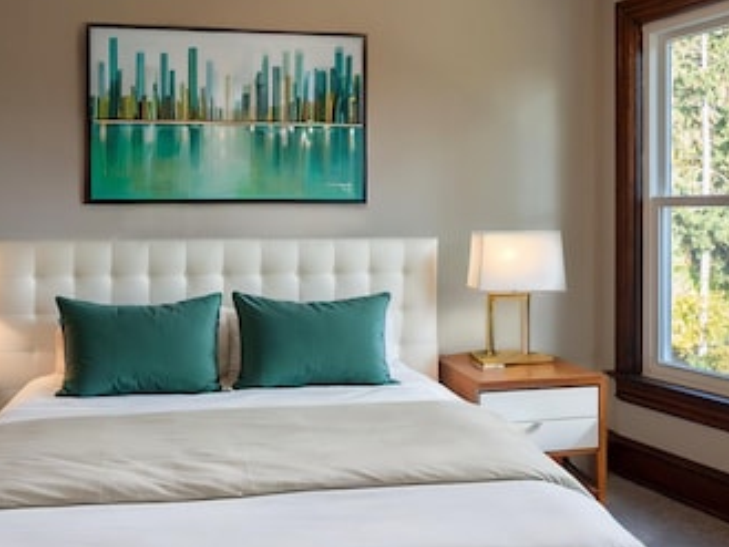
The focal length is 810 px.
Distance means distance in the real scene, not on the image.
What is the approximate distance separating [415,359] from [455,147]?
1.09 m

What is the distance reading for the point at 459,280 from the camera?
4157 mm

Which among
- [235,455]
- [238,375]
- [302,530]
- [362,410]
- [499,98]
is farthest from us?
[499,98]

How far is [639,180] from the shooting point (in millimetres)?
3995

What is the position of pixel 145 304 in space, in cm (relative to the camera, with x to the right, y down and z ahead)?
(-101, 14, 373)

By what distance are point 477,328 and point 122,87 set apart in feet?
6.95

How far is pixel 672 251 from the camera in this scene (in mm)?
3929

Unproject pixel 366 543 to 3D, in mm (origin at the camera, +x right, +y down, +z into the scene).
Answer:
(3, 578, 1779)

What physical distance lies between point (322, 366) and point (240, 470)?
1196mm

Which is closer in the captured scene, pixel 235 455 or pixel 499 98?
pixel 235 455

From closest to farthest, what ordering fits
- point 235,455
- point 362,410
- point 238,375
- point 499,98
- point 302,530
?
point 302,530 < point 235,455 < point 362,410 < point 238,375 < point 499,98

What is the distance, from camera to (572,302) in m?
4.27

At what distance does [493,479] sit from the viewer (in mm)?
2207

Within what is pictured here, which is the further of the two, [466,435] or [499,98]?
[499,98]

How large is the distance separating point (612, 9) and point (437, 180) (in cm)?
124

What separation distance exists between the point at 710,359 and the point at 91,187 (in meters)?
2.97

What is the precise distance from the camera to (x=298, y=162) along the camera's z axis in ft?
12.9

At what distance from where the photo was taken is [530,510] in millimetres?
1976

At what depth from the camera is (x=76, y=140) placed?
378cm

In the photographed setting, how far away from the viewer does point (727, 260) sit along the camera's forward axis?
11.9 feet

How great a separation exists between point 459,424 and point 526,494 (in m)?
0.55

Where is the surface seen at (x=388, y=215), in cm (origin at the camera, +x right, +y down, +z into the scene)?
(12, -29, 408)

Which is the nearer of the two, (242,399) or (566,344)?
(242,399)
